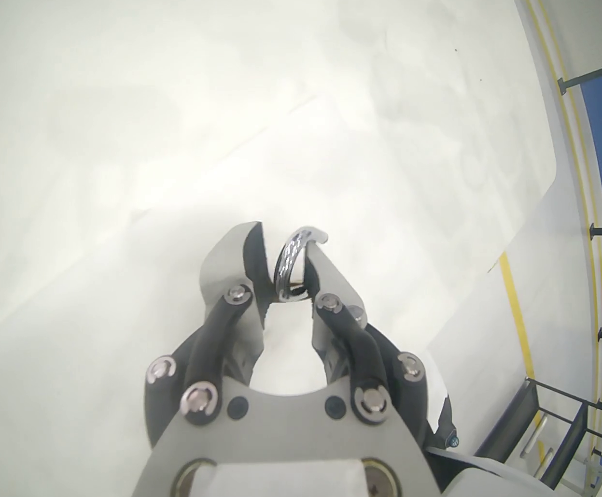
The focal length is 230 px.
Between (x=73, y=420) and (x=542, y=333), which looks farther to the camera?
(x=542, y=333)

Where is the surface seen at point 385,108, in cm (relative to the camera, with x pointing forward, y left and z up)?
(21.2, -7.8, 13.0)

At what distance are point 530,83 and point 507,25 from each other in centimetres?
10.1

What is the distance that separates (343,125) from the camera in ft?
0.636

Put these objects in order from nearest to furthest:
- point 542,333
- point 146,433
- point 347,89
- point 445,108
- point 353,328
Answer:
1. point 353,328
2. point 146,433
3. point 347,89
4. point 445,108
5. point 542,333

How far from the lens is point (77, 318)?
0.416 ft

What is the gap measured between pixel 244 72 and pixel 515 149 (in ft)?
1.303

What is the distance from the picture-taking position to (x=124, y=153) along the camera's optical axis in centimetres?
13.1

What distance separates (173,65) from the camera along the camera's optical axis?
0.138m

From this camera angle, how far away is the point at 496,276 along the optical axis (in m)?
1.499

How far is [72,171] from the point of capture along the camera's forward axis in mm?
121

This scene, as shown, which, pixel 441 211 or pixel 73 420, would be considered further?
pixel 441 211

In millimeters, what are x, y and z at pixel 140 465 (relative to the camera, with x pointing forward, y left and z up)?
(146, 114, -154)

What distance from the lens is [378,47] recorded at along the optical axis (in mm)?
205

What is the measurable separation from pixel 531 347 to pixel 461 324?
1.051m

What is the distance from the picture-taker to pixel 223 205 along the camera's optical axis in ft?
0.517

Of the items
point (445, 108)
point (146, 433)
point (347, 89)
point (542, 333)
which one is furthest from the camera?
point (542, 333)

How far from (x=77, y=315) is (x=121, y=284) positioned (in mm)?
30

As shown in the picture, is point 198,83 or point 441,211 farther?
point 441,211

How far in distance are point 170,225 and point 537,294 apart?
8.477 ft

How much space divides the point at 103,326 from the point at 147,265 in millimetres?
46

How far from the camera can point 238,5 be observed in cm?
15.2

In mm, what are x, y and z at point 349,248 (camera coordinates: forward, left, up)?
(204, -43, 0)
